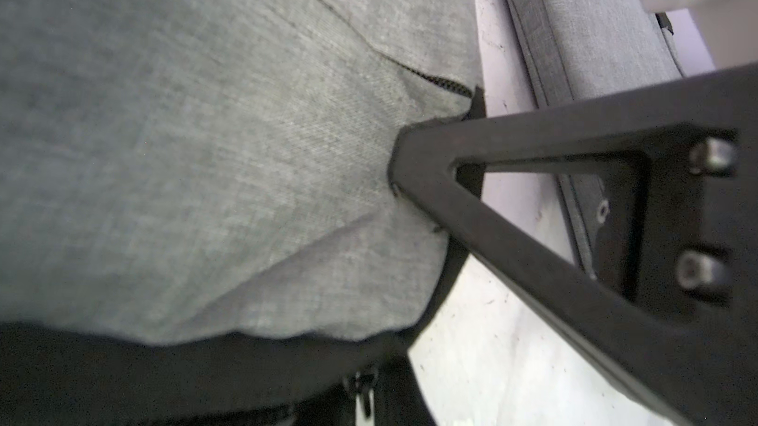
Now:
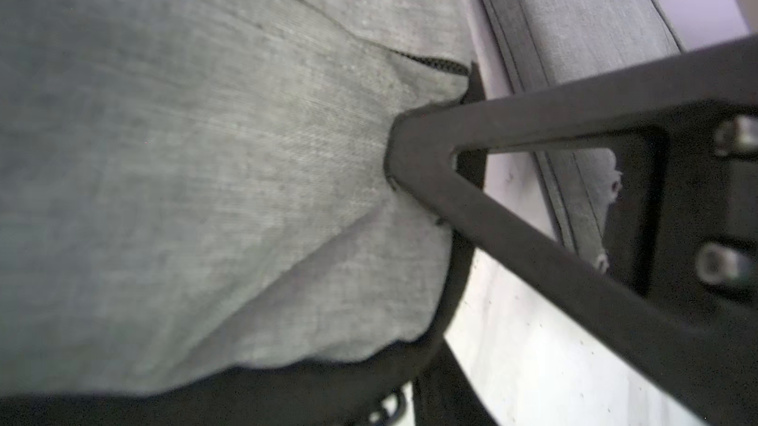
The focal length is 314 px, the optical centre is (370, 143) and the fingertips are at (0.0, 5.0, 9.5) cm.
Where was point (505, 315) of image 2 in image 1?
[532, 354]
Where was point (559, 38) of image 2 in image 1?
[595, 86]
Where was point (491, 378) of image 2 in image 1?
[519, 419]
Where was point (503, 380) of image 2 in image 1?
[529, 422]
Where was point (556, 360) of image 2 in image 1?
[580, 409]
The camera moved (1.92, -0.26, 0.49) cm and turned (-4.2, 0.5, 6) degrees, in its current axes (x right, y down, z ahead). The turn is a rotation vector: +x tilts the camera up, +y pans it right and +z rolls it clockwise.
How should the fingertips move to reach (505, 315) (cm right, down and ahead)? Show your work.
In image 1: (532, 354)
Lens distortion: small
Without the rotation = (532, 354) rotated by (4.2, -0.5, -6) degrees = (541, 305)
Disparity in x = 541 − 505 = 36 px
Pixels from centre = 541 − 370 = 171 px
Depth = (focal length × move right − pixels from centre × move ahead) ÷ disparity = (314 × 1.92 − 171 × 0.49) ÷ 36 = (602.88 − 83.79) ÷ 36 = 519.09 ÷ 36 = 14.4 cm
Right of the camera ≈ 6.2 cm
Down from the camera ≈ 7.4 cm
From the fingertips = (right, down, depth) − fingertips = (6.2, 7.4, 14.4) − (0.0, 5.0, 9.5) = (6.2, 2.4, 4.9) cm
If I closed now, would that point be between the fingertips? no
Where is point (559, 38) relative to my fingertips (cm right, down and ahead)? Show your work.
In image 1: (595, 86)
Lens distortion: small
Without the rotation = (595, 86) rotated by (4.2, -0.5, -6) degrees = (587, 39)
Disparity in x = 587 − 559 = 28 px
Pixels from centre = 587 − 370 = 217 px
Depth = (focal length × move right − pixels from centre × move ahead) ÷ disparity = (314 × 1.92 − 217 × 0.49) ÷ 28 = (602.88 − 106.33) ÷ 28 = 496.55 ÷ 28 = 17.7 cm
Right of the camera ≈ 10.7 cm
Down from the camera ≈ -5.6 cm
From the fingertips = (right, down, depth) − fingertips = (10.7, -5.6, 17.7) − (0.0, 5.0, 9.5) = (10.7, -10.6, 8.2) cm
If I closed now, would that point be between the fingertips? no
